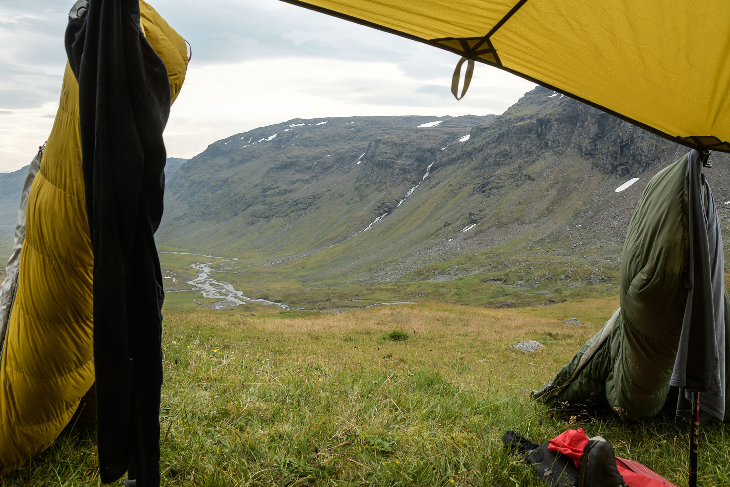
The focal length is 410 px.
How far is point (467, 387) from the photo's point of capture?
5129 mm

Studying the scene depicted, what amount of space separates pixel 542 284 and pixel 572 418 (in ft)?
211

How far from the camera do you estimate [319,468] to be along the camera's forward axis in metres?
2.78

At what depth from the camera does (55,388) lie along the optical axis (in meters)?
2.36

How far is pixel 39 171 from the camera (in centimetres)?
239

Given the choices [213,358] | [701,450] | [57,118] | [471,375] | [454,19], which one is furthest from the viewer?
[471,375]

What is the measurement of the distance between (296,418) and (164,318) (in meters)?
15.5

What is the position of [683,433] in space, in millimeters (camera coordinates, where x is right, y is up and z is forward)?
(3036, -1808, 3930)

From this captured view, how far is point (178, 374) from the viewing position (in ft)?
14.9

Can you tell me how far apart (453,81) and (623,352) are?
2.91 metres

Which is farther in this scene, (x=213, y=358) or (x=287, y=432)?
(x=213, y=358)

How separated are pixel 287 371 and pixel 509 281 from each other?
66.6 metres

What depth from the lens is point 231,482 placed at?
2.50 metres

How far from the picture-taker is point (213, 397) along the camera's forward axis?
381 centimetres

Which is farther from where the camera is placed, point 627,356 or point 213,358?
point 213,358

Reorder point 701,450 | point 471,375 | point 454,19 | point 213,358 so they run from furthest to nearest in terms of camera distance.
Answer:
1. point 471,375
2. point 213,358
3. point 701,450
4. point 454,19

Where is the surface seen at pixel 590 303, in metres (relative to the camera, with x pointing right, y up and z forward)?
(20.22, -5.36, 36.91)

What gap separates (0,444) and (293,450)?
166 centimetres

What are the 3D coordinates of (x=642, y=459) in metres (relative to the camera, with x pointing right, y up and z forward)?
(2.35, -1.83, 3.50)

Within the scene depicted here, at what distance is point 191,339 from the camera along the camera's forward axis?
10.1 m

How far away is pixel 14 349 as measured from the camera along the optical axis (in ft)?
7.60

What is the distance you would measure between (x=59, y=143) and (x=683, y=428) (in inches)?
219

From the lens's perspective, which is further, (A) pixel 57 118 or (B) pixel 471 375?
(B) pixel 471 375
